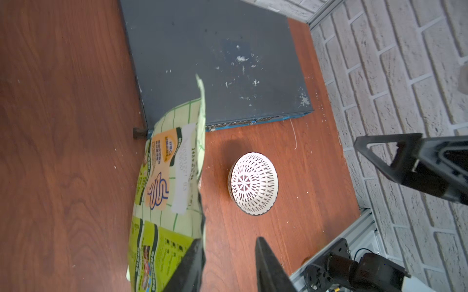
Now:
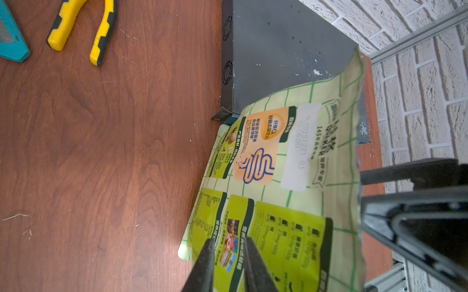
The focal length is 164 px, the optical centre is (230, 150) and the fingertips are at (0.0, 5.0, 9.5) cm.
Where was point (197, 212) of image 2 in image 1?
[129, 239]
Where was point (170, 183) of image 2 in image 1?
[102, 215]
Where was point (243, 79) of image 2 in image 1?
[152, 92]
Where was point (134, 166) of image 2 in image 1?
[55, 212]
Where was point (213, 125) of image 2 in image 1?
[138, 143]
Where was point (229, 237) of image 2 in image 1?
[146, 262]
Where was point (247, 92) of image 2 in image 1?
[160, 104]
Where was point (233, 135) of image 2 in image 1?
[145, 157]
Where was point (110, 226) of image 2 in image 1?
[42, 276]
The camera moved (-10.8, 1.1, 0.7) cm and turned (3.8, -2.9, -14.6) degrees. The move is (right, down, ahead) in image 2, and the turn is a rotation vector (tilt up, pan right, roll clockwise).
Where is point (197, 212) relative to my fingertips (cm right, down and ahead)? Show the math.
In image 1: (129, 239)
Lens distortion: small
Corrected for the turn = (129, 239) rotated by (-3.8, 2.9, 14.6) degrees = (117, 222)
Shift in x = 117 − 197 = -80 px
Pixels from centre = 117 − 230 = -113 px
Depth = (focal length × move right − pixels from centre × move ahead) / shift = (164 × (-10.8) − (-113) × 0.7) / (-80) = (-1771.2 − (-79.1)) / (-80) = -1692.1 / (-80) = 21.2 cm
Right of the camera ≈ -4.3 cm
Down from the camera ≈ 7.5 cm
From the fingertips = (right, down, depth) − fingertips = (-4.3, 7.5, 21.2) − (0.0, 5.0, 9.5) = (-4.3, 2.5, 11.7) cm
Would the fingertips close on that exact spot? no
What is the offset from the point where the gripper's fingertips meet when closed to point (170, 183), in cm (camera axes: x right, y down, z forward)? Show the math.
In image 1: (102, 215)
Lens distortion: small
Corrected for the turn = (102, 215) rotated by (-3.8, 2.9, 14.6) degrees = (99, 192)
Shift in x = 99 − 170 = -71 px
Pixels from centre = 99 − 230 = -131 px
Depth = (focal length × move right − pixels from centre × move ahead) / shift = (164 × (-10.8) − (-131) × 0.7) / (-71) = (-1771.2 − (-91.7)) / (-71) = -1679.5 / (-71) = 23.7 cm
Right of the camera ≈ -8.6 cm
Down from the camera ≈ 4.4 cm
From the fingertips = (right, down, depth) − fingertips = (-8.6, 4.4, 23.7) − (0.0, 5.0, 9.5) = (-8.6, -0.6, 14.2) cm
Would the fingertips close on that exact spot? no
